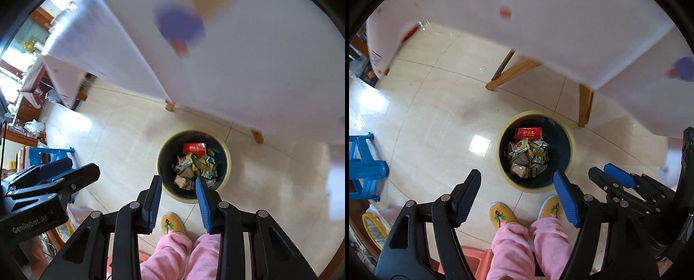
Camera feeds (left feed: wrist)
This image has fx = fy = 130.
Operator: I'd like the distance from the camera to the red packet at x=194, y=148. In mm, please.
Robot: Depth: 510mm.
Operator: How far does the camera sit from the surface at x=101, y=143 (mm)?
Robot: Roughly 865mm from the viewpoint.
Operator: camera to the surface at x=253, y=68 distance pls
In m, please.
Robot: I'd say 0.054m.
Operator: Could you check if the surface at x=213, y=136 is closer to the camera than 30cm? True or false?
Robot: False
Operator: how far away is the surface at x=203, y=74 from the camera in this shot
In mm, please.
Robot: Close to 85mm.
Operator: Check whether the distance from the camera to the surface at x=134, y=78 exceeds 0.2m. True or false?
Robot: False
